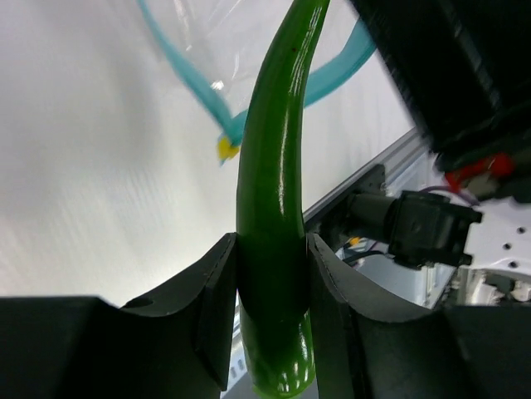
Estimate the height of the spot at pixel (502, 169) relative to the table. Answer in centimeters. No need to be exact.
Its height is 20cm.
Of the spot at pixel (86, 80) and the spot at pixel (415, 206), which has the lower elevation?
It's the spot at pixel (86, 80).
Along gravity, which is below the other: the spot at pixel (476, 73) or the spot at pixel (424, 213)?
The spot at pixel (424, 213) is lower.
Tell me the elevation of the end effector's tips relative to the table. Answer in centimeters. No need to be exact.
The tips are 13cm up.
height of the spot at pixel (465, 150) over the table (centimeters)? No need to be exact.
It's 19cm up.
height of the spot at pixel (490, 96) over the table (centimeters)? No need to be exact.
It's 19cm up.
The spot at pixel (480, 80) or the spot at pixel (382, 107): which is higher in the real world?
It's the spot at pixel (480, 80).
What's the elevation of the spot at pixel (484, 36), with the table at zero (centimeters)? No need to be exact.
Its height is 19cm.
